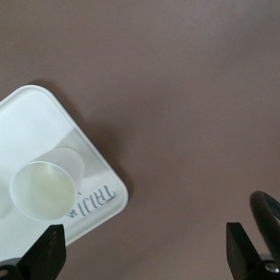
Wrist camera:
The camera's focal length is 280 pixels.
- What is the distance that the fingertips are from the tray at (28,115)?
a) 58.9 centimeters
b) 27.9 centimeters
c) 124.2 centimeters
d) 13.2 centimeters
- b) 27.9 centimeters
